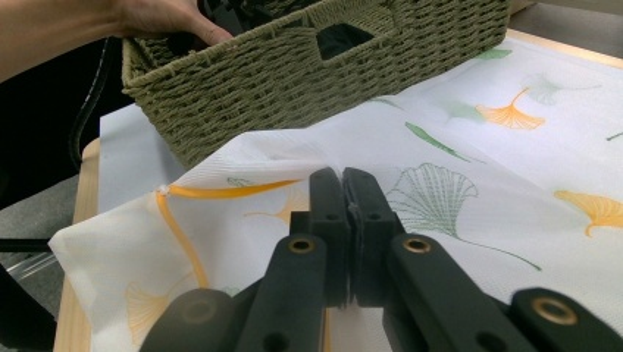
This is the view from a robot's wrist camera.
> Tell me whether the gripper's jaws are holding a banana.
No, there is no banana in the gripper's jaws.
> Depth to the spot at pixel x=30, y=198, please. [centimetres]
That's 157.5 cm.
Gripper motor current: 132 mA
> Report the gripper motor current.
132 mA
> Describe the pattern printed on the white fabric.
Orange and green fan-shaped leaves
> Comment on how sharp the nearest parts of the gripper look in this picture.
The nearest parts of the gripper look somewhat soft and out of focus.
